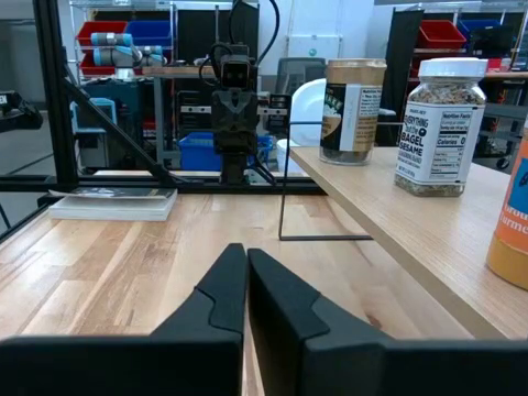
For the tan-lidded jar @ (354, 75) to end up horizontally centred in the image, which way sideways does it need to move?
=> left
Does the tan-lidded jar @ (354, 75) have a width larger than 100 millimeters? (Y/N)
=> N
Which direction, right or left, would a robot push the white-lidded jar @ (444, 110) to get it to the tan-lidded jar @ (354, 75)?
=> left
